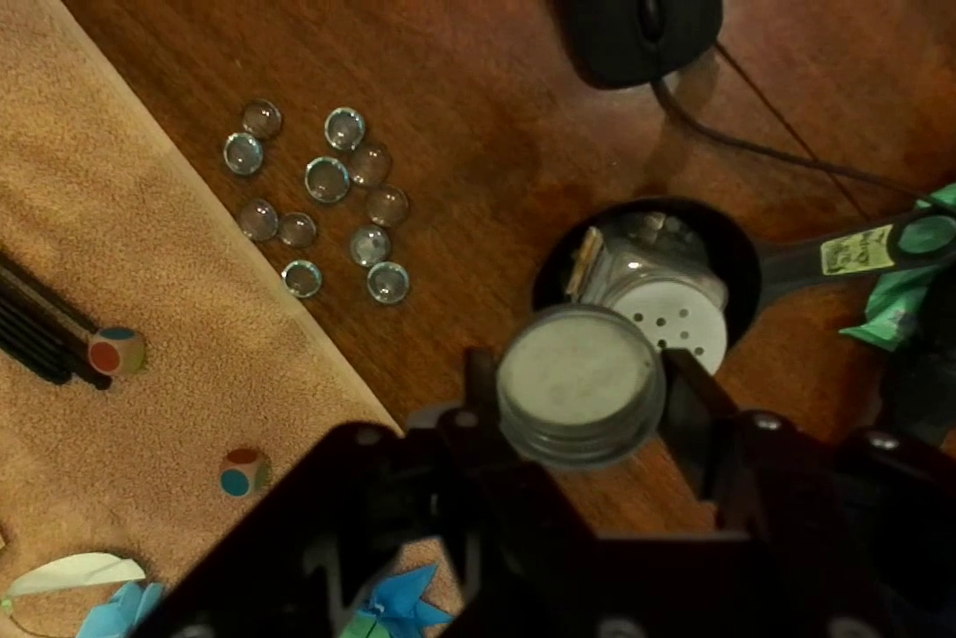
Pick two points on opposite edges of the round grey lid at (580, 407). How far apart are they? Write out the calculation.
Real span ~ 4.2 cm
Opposite edges: (580, 304), (580, 468)
Apparent span = 468 - 304 = 164 px
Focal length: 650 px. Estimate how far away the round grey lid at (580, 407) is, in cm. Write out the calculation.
Distance from the camera = focal length * real span / apparent span = 650 * 4.2 / 164 = 16.6 cm
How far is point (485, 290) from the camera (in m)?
0.318
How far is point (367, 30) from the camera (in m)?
0.288
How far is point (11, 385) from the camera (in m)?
0.361
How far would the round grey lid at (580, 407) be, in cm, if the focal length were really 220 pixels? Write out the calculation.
Distance from the camera = focal length * real span / apparent span = 220 * 4.2 / 164 = 5.6 cm
